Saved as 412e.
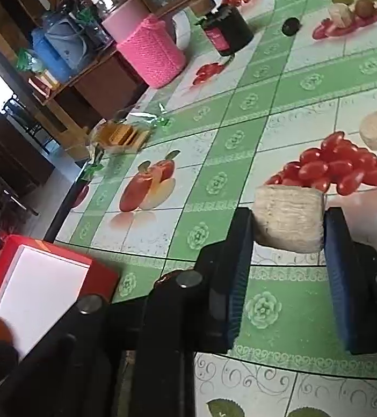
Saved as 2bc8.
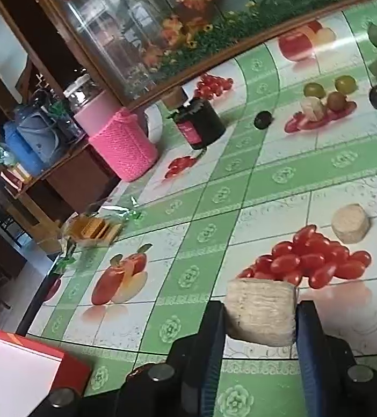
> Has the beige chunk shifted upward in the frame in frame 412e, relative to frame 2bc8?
yes
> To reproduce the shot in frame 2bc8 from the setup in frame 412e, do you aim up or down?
up
